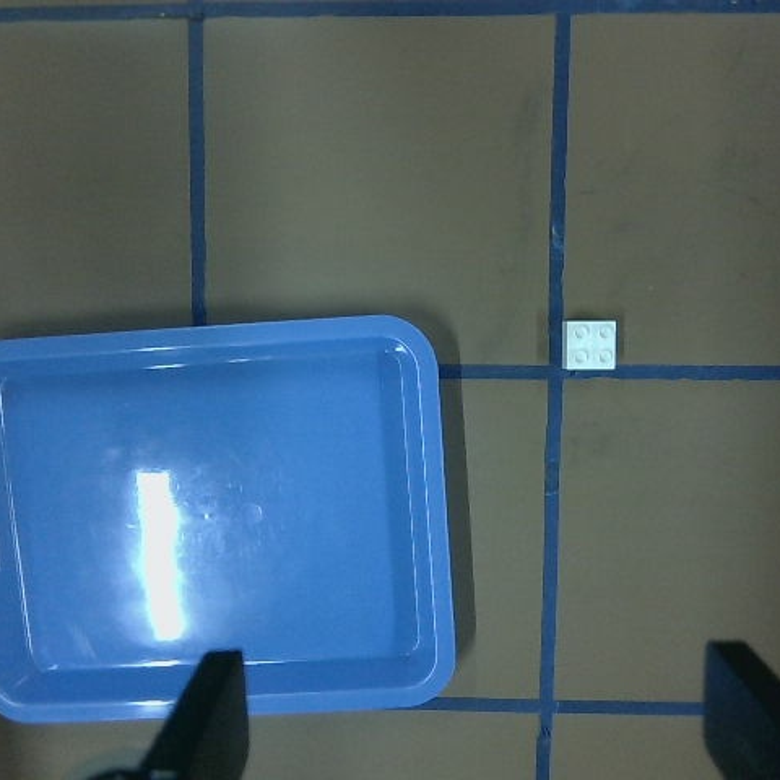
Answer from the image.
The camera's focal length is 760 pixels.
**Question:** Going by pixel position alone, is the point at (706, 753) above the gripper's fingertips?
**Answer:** no

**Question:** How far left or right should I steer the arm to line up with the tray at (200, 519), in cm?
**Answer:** 16.5 cm to the left

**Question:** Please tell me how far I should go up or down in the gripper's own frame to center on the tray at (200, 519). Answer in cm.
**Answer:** 7.6 cm down

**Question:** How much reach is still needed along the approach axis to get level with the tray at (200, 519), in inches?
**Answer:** about 14.6 in

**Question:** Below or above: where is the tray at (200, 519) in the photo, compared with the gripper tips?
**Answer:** above

